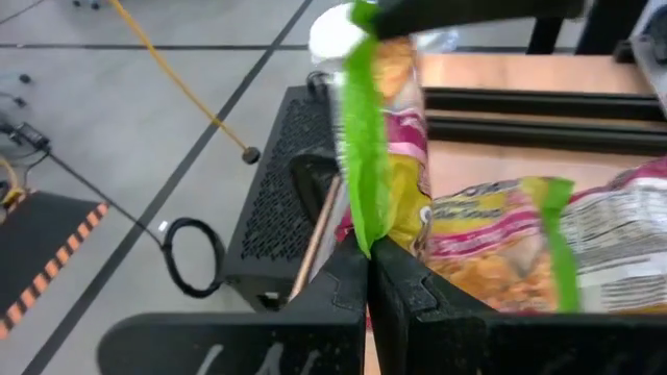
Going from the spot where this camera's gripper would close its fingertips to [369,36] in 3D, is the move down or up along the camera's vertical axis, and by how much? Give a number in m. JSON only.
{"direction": "up", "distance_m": 0.083}

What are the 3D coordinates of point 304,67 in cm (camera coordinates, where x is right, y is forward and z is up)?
(-20.0, 216.3, 79.5)

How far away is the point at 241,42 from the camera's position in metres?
2.51

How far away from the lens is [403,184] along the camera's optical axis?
0.10 metres

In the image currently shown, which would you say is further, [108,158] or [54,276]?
[108,158]

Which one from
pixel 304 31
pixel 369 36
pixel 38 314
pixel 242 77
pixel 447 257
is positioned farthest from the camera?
pixel 304 31

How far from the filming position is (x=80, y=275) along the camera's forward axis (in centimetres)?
137.2

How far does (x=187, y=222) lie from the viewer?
1.14 metres

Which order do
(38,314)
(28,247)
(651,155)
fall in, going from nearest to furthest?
1. (651,155)
2. (38,314)
3. (28,247)

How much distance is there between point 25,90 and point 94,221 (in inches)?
69.62

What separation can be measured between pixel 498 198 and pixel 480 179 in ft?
0.35

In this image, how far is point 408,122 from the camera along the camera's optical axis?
116 mm

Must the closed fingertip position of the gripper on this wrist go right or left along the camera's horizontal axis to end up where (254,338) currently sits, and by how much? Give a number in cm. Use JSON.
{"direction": "left", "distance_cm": 1.9}

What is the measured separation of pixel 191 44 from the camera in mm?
2633

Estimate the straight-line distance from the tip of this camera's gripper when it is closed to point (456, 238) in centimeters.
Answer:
13.7

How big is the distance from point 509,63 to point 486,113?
0.12 meters

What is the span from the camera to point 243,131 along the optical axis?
5.966 ft

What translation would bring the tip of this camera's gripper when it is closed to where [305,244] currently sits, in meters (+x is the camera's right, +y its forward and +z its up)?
(-0.066, 0.524, -0.081)

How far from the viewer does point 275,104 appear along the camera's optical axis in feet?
6.37

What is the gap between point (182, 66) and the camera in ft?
7.95

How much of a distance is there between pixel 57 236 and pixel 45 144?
827 mm

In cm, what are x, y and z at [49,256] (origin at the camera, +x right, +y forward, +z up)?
(-124.1, 144.6, -28.5)

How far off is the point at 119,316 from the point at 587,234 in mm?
1467

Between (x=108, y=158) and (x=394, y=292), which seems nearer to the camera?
(x=394, y=292)

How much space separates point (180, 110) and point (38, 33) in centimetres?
247.6

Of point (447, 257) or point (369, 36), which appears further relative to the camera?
point (447, 257)

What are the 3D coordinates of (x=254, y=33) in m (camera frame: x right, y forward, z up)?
(-0.621, 2.569, 1.202)
